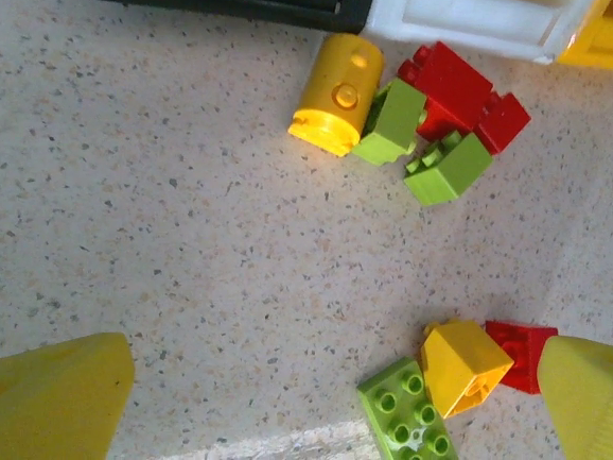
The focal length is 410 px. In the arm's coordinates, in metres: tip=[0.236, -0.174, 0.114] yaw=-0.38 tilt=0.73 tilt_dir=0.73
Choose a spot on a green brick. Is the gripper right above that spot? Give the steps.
Green brick: pixel (409, 430)
Going straight down, the gripper lands at: (251, 315)
Offset right in the picture ≈ 0.073 m
Offset up in the picture ≈ -0.053 m
Picture right, in the arm's axes = (cos(yaw), sin(yaw)) = (cos(-0.38), sin(-0.38)) = (0.929, -0.371)
Picture up, in the arm's axes = (-sin(yaw), cos(yaw)) = (0.371, 0.929)
Move = offset right · picture right + offset up · picture up = 0.073 · (0.929, -0.371) + (-0.053) · (0.371, 0.929) = (0.048, -0.076) m
Goal = tip + move = (0.236, -0.174) + (0.048, -0.076) = (0.284, -0.250) m
Distance to move = √(0.048² + (-0.076)²) = 0.090 m
Lined up (within 0.02 m)? 0.090 ≥ 0.02, so no
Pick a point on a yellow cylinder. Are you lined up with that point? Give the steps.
Yellow cylinder: pixel (330, 117)
Going straight down, the gripper lands at: (251, 315)
Offset right in the picture ≈ 0.027 m
Offset up in the picture ≈ 0.088 m
Picture right, in the arm's axes = (cos(yaw), sin(yaw)) = (cos(-0.38), sin(-0.38)) = (0.929, -0.371)
Picture up, in the arm's axes = (-sin(yaw), cos(yaw)) = (0.371, 0.929)
Move = offset right · picture right + offset up · picture up = 0.027 · (0.929, -0.371) + 0.088 · (0.371, 0.929) = (0.058, 0.072) m
Goal = tip + move = (0.236, -0.174) + (0.058, 0.072) = (0.294, -0.102) m
Distance to move = √(0.058² + 0.072²) = 0.092 m
Lined up (within 0.02 m)? 0.092 ≥ 0.02, so no
